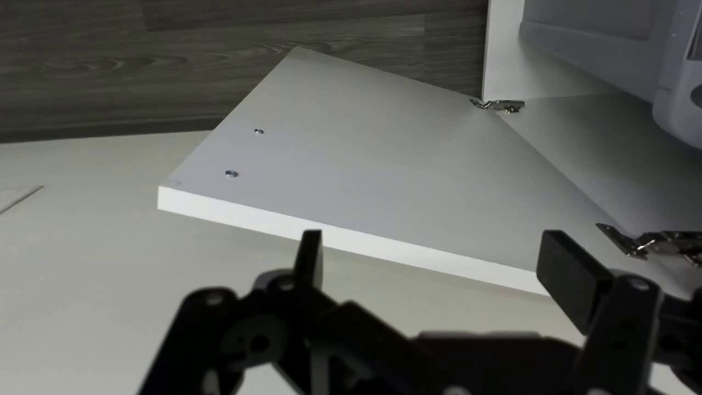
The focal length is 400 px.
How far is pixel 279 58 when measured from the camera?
1.11 m

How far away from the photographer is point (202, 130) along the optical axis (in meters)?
1.21

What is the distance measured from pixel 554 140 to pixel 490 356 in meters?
0.78

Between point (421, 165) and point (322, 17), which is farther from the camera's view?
point (322, 17)

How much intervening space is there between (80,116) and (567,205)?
127.8 cm

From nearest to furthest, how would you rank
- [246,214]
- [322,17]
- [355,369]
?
[355,369], [246,214], [322,17]

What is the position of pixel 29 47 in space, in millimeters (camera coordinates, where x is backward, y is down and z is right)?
(-1074, -405, -864)

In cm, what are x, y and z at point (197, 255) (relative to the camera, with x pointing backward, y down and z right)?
(-56.4, 7.8, -22.0)

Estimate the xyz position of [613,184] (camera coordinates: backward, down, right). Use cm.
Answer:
(-59.4, -2.3, 38.2)

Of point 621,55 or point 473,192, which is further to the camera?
point 621,55

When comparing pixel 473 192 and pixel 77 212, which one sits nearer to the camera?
pixel 473 192

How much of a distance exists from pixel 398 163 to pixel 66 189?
66.8 centimetres

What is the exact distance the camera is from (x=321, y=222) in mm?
296

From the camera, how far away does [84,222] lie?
0.65 meters

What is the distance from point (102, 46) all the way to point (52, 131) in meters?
0.32

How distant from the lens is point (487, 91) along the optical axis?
1.04 metres

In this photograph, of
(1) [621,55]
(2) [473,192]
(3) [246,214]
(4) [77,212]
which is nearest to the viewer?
(3) [246,214]

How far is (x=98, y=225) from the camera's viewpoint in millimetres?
640

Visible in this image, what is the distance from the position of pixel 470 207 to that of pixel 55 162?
3.049ft

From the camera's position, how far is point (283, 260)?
0.55 m

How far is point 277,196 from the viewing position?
12.25 inches

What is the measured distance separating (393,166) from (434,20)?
79.0 centimetres

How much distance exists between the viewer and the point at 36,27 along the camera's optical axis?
1050 mm
